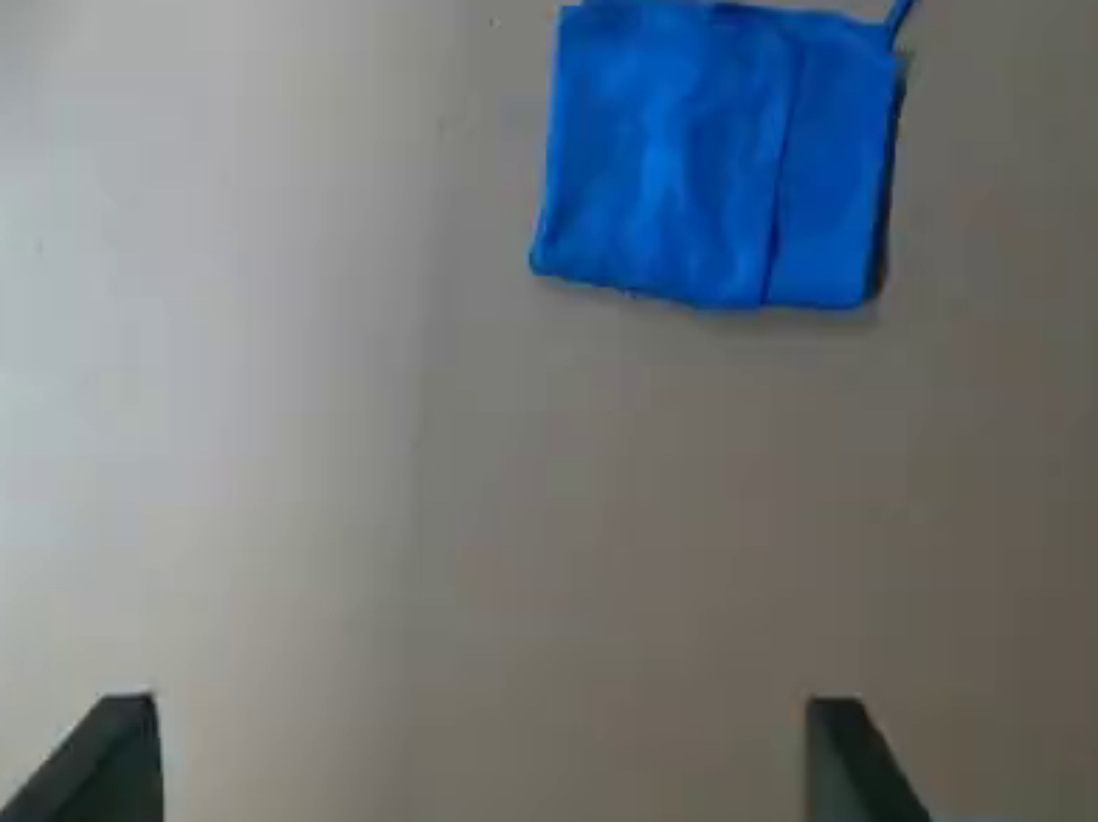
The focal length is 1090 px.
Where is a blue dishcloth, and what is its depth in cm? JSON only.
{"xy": [724, 130], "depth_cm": 55.0}
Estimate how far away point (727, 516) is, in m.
0.589
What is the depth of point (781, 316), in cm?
57.2
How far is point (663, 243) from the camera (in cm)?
55.7
